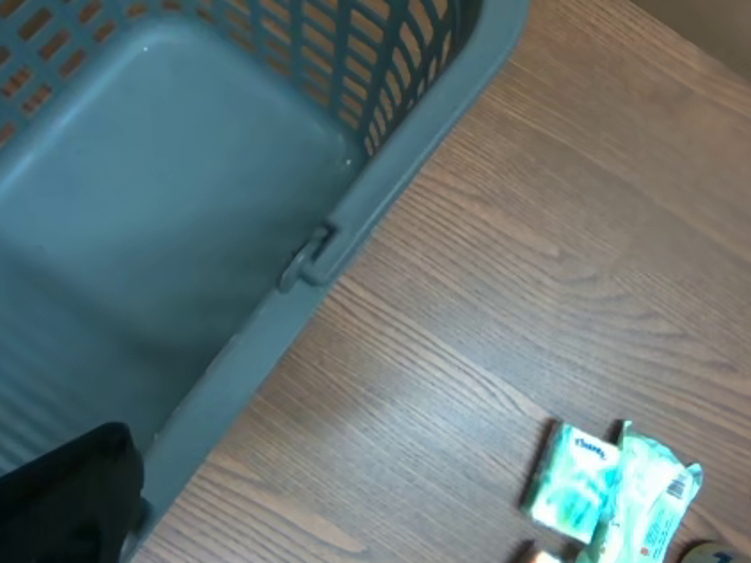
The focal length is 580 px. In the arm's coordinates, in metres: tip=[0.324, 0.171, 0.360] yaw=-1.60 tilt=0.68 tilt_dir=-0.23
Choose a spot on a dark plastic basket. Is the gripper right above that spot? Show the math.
Dark plastic basket: pixel (158, 103)
Where the gripper would land: (345, 392)
Gap right in the image ≈ -0.151 m
Gap up in the image ≈ 0.217 m
Image right, in the arm's axes = (cos(yaw), sin(yaw)) = (cos(-1.60), sin(-1.60)) = (-0.029, -1.000)
Image up, in the arm's axes = (-sin(yaw), cos(yaw)) = (1.000, -0.029)
Move = gap right × image right + gap up × image up = -0.151 × (-0.029, -1.000) + 0.217 × (1.000, -0.029) = (0.221, 0.145) m
New position = tip + move = (0.324, 0.171) + (0.221, 0.145) = (0.545, 0.316) m
Length of the move = √(0.221² + 0.145²) = 0.264 m
Lined up (within 0.02 m)? 0.264 ≥ 0.02, so no
